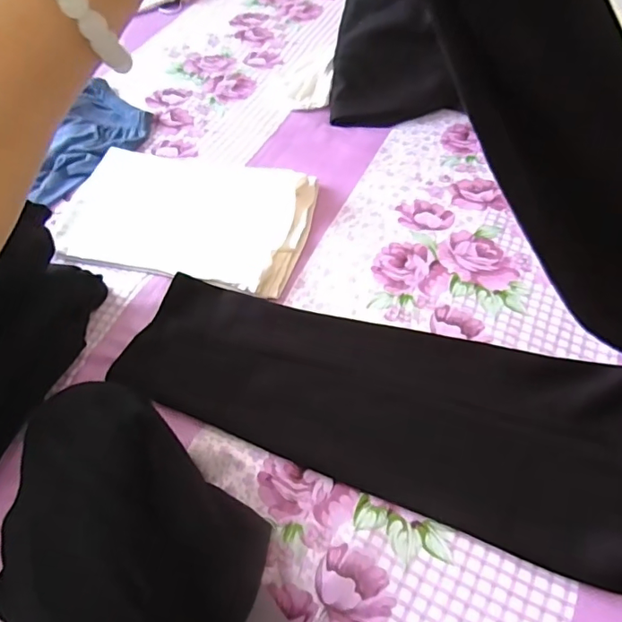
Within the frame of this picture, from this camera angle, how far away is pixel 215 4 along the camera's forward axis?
116.5cm

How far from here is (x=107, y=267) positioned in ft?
2.338

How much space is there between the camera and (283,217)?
728mm

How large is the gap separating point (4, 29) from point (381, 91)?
793 millimetres

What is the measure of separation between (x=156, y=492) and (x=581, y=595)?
0.389m

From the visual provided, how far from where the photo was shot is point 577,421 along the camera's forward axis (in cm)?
53.2

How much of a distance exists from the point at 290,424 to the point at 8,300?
316mm

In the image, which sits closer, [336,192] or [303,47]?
[336,192]

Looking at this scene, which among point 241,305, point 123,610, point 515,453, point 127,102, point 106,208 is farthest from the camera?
point 127,102

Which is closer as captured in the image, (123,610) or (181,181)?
(123,610)

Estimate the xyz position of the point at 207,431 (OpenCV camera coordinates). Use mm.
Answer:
(-114, 133, 569)

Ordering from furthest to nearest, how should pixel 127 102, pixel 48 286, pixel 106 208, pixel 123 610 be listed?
pixel 127 102 → pixel 106 208 → pixel 48 286 → pixel 123 610

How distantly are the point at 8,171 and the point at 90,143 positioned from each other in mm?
727

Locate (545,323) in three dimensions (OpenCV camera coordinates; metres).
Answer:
(0.287, 0.016, 0.631)

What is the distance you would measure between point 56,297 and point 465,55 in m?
0.503

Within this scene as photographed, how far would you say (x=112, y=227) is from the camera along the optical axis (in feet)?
2.486

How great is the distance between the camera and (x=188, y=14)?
115.7 centimetres

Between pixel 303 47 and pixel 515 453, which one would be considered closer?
pixel 515 453

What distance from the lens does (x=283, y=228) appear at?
2.363 ft

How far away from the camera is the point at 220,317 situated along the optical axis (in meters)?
0.645

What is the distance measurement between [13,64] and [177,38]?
3.434 feet

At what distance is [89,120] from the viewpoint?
0.901 m

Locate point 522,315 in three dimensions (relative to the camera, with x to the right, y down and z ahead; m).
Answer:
(0.262, 0.005, 0.640)
